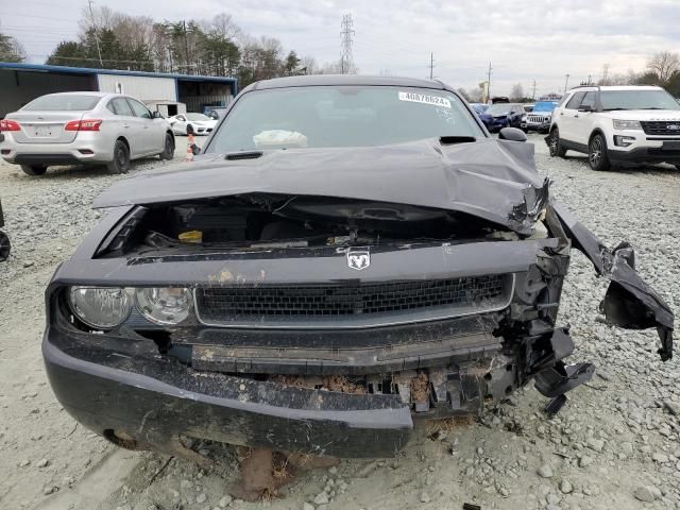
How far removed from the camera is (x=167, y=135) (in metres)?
12.9

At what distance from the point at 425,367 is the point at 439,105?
91.7 inches

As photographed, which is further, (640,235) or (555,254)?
(640,235)

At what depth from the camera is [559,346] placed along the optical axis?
6.29 ft

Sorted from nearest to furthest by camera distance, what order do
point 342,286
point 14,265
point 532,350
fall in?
point 342,286
point 532,350
point 14,265

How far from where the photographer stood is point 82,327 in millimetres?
1880

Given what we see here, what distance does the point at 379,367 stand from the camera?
1.65 m

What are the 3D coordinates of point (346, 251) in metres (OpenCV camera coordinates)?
(0.02, -0.01, 1.72)

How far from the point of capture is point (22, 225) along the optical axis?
638 centimetres

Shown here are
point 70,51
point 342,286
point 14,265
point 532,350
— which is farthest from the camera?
point 70,51

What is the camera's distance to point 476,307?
1866mm

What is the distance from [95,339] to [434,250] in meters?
1.21

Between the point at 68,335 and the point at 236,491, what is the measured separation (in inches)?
35.3

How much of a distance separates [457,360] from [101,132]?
31.4 ft

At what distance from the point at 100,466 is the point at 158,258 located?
3.68 feet

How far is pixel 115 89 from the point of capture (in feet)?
117

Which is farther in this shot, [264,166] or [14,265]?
[14,265]

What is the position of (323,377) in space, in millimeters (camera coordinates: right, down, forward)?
(-54, 405, 1701)

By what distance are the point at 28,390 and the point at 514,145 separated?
115 inches

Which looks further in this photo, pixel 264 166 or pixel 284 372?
pixel 264 166

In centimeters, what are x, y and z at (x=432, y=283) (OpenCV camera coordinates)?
(33, 10, 181)

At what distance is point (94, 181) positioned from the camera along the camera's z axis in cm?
941

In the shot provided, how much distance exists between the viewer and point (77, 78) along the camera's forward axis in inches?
1442
